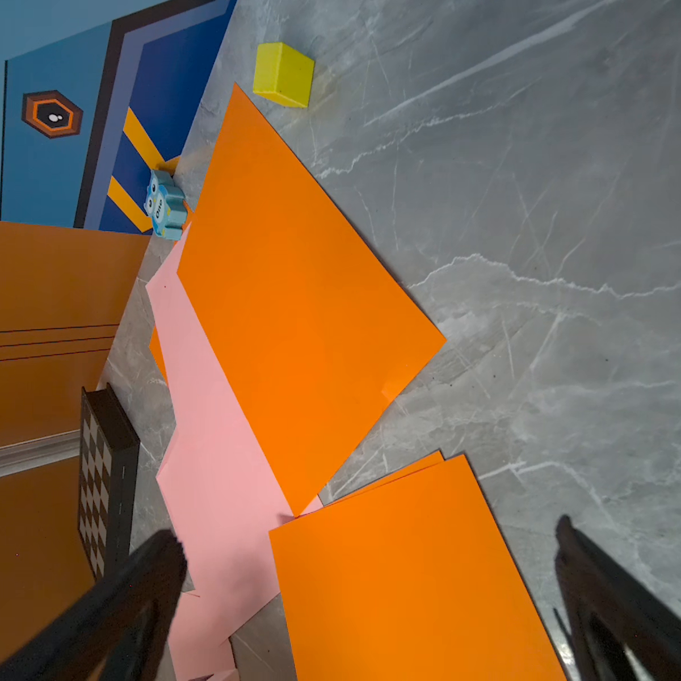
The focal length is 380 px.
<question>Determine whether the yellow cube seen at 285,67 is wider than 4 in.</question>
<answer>Nope.</answer>
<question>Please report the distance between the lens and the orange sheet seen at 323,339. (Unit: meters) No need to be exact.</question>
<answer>0.29</answer>
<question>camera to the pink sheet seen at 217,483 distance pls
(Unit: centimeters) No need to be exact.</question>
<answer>42</answer>
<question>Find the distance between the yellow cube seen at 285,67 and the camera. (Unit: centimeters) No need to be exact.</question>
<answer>26</answer>
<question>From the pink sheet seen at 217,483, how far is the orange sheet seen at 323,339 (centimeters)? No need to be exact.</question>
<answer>24</answer>
